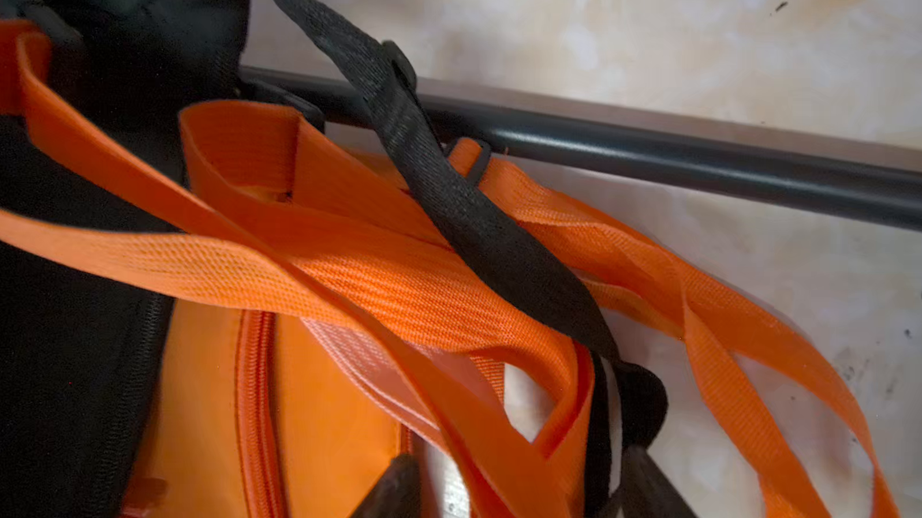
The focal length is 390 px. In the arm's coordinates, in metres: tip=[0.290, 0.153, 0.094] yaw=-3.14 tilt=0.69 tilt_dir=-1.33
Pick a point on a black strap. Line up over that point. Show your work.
Black strap: at (512, 263)
Where the gripper would land: (567, 416)
Offset right in the image ≈ -0.014 m
Offset up in the image ≈ 0.055 m
Image right, in the arm's axes = (cos(yaw), sin(yaw)) = (cos(-3.14), sin(-3.14)) = (-1.000, -0.002)
Image up, in the arm's axes = (-sin(yaw), cos(yaw)) = (0.002, -1.000)
Move = offset right * image right + offset up * image up = -0.014 * (-1.000, -0.002) + 0.055 * (0.002, -1.000) = (0.014, -0.055) m
Goal = tip + move = (0.290, 0.153) + (0.014, -0.055) = (0.304, 0.098) m
Length of the move = sqrt(0.014^2 + (-0.055)^2) = 0.057 m
Lined up already (within 0.02 m)? 0.057 >= 0.02, so no
